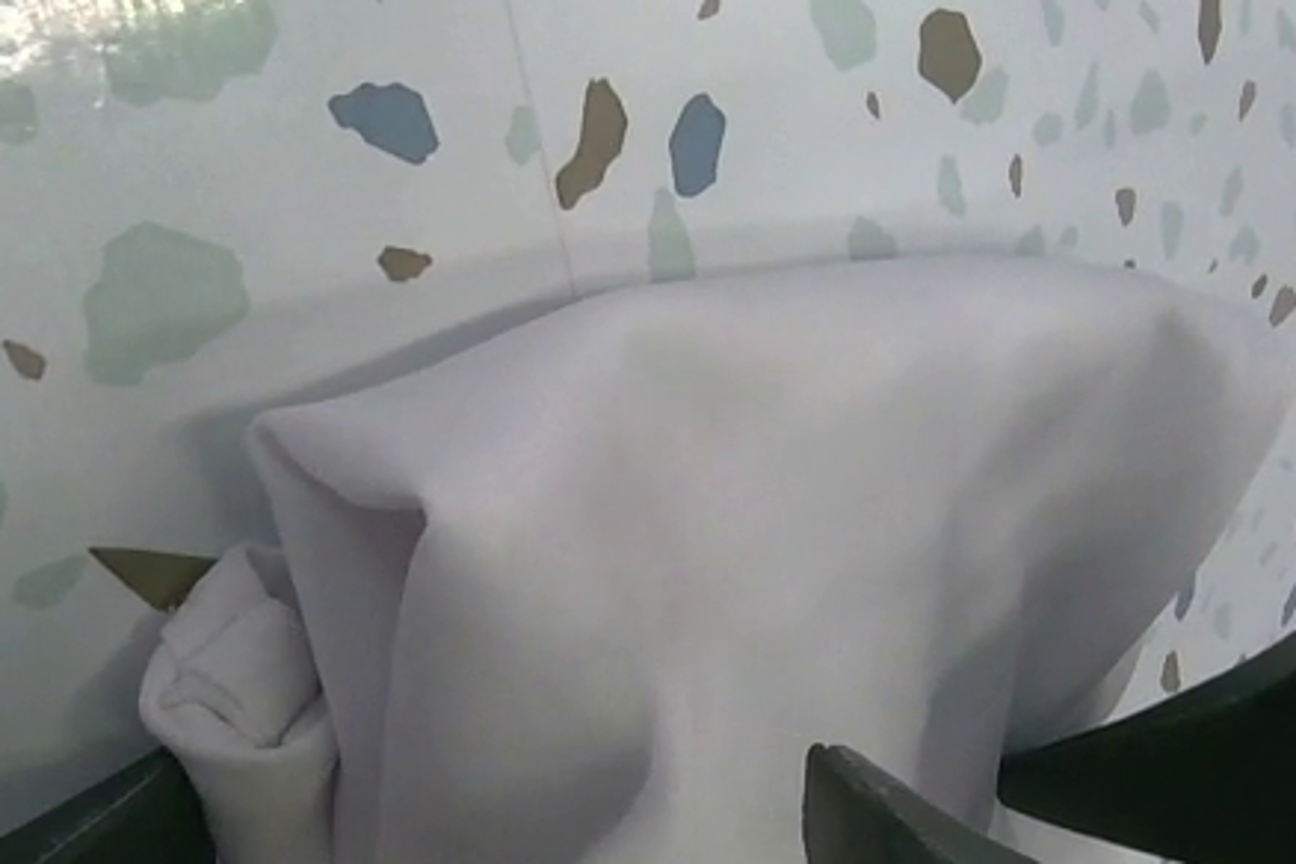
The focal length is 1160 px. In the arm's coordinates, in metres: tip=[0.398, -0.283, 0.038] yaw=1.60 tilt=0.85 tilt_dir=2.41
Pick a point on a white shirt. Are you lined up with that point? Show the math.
White shirt: pixel (729, 540)
Where the gripper would land, going straight down: (505, 768)
Offset right in the picture ≈ 0.048 m
Offset up in the picture ≈ 0.022 m
Picture right, in the arm's axes = (cos(yaw), sin(yaw)) = (cos(1.60), sin(1.60)) = (-0.029, 1.000)
Picture up, in the arm's axes = (-sin(yaw), cos(yaw)) = (-1.000, -0.029)
Move = offset right × picture right + offset up × picture up = 0.048 × (-0.029, 1.000) + 0.022 × (-1.000, -0.029) = (-0.023, 0.047) m
New position = tip + move = (0.398, -0.283) + (-0.023, 0.047) = (0.375, -0.236) m
Distance to move = √((-0.023)² + 0.047²) = 0.052 m
Lined up (within 0.02 m)? 0.052 ≥ 0.02, so no
